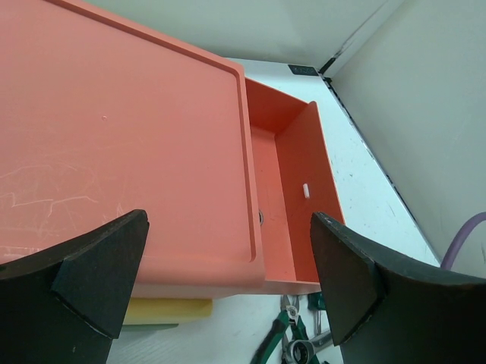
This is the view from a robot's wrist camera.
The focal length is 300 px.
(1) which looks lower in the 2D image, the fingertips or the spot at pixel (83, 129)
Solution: The fingertips
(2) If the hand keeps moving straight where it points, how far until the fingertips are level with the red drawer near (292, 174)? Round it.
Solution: 12 cm
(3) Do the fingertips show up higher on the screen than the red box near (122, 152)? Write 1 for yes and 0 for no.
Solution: 0
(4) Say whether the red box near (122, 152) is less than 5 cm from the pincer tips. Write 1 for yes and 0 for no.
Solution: 0
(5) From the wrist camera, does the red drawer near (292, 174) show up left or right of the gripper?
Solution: Right
